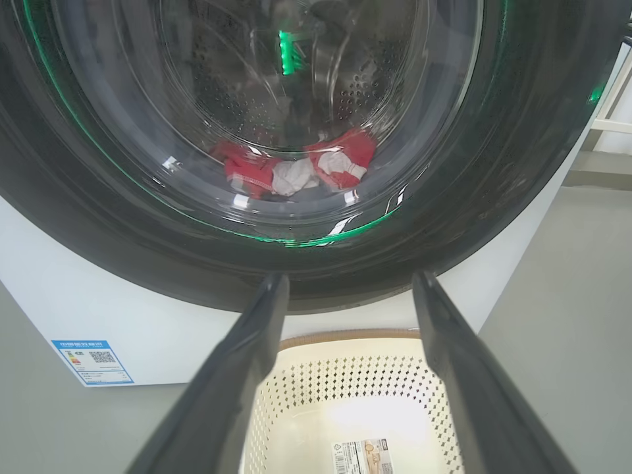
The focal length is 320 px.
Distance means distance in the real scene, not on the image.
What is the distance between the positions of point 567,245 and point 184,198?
1.003 meters

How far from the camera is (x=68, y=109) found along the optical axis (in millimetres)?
249

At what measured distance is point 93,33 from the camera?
0.242 m

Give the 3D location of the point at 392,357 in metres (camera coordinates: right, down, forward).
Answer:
(0.111, 0.176, 0.455)

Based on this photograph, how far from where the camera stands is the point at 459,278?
393 millimetres

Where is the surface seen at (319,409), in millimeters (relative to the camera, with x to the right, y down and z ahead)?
(6, 260, 484)

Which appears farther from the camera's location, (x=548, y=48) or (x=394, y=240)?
(x=394, y=240)

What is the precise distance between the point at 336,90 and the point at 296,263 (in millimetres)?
182

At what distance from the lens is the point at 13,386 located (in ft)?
1.664

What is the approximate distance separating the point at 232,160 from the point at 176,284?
0.456 ft

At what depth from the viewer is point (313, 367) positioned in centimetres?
45.0

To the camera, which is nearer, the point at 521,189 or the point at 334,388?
the point at 521,189

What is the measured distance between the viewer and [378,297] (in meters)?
0.332

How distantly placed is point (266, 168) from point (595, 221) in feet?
3.746

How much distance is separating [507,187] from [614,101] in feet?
4.583

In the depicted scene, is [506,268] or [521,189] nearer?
[521,189]

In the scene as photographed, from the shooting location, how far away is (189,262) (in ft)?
1.029

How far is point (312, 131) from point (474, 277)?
0.271m

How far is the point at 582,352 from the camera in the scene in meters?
0.570

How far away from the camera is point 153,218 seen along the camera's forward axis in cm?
29.6

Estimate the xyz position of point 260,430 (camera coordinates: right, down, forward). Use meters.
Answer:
(-0.069, 0.243, 0.407)

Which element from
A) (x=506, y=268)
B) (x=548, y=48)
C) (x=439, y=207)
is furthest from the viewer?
(x=506, y=268)

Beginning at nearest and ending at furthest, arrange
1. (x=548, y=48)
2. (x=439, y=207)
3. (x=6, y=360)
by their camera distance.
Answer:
(x=548, y=48) < (x=439, y=207) < (x=6, y=360)
